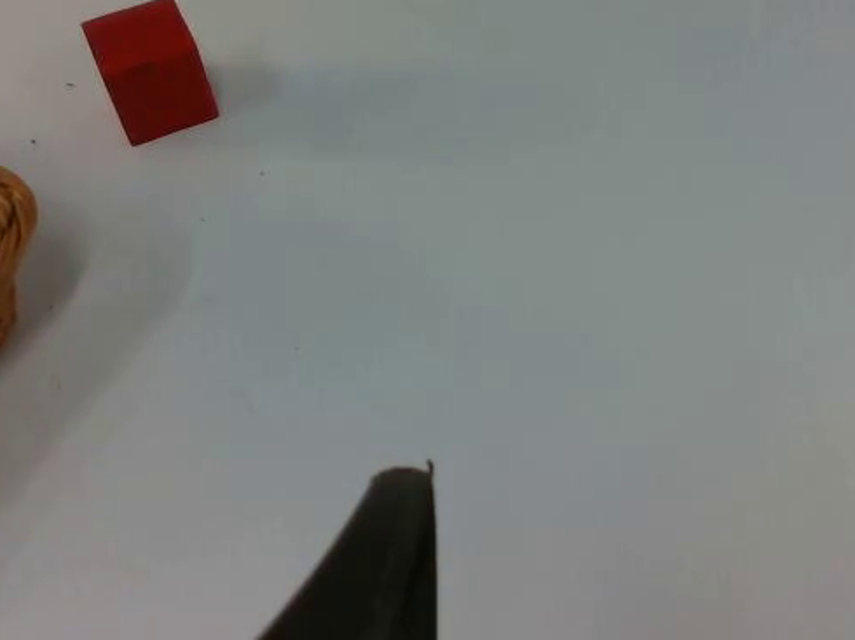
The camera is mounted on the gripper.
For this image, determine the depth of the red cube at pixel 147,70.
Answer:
0.532 m
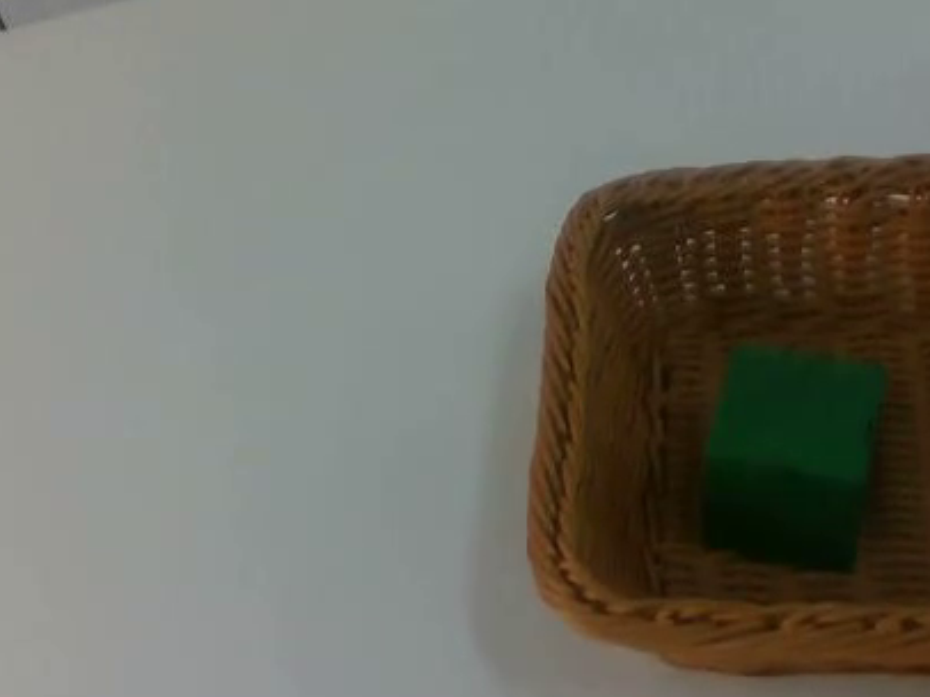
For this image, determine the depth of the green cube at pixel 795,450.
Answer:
0.420 m
